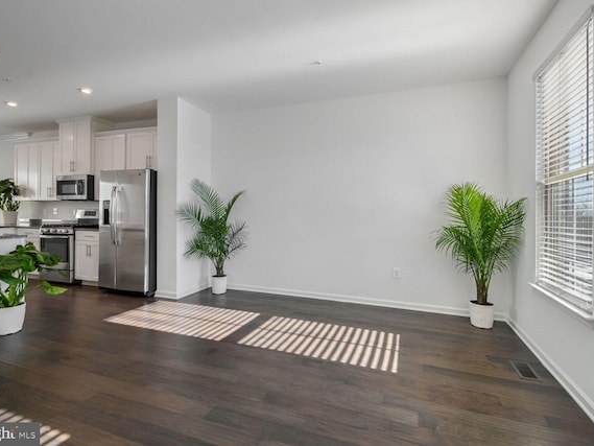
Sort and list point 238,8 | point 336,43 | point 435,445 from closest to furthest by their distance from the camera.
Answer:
point 435,445 < point 238,8 < point 336,43

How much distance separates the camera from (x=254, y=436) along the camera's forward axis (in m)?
1.60

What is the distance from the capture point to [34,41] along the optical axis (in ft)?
9.13

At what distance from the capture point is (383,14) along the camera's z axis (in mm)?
2343

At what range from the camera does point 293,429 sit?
1.65 metres

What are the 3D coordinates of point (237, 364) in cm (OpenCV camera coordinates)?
(-47, 112, 239)

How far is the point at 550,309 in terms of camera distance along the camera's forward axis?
2280 mm

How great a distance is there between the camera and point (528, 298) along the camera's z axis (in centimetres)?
274

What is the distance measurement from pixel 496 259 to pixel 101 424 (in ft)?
11.6

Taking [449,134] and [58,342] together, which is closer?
[58,342]

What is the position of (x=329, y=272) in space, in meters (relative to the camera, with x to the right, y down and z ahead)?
(0.45, 0.68, 4.18)

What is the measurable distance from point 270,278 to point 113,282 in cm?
233

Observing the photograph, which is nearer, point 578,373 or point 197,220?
point 578,373

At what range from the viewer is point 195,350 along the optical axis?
8.63ft

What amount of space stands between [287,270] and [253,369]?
216cm

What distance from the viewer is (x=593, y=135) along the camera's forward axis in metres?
1.78

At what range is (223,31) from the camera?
2.62 meters

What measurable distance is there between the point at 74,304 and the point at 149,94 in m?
2.93

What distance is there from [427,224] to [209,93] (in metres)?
3.30

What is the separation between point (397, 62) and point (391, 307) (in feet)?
9.33

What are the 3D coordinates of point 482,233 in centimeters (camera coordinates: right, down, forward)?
(188, 11, 301)

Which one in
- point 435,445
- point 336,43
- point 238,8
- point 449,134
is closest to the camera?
point 435,445

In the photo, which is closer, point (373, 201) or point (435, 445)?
point (435, 445)
